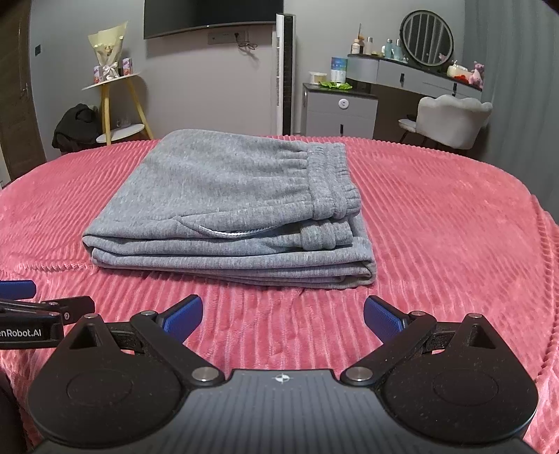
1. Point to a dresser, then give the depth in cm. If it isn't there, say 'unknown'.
(412, 77), 108.5 centimetres
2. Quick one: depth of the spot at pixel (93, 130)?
137.3 centimetres
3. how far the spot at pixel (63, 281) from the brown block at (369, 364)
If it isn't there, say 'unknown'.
unknown
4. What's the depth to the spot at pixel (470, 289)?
23.9 centimetres
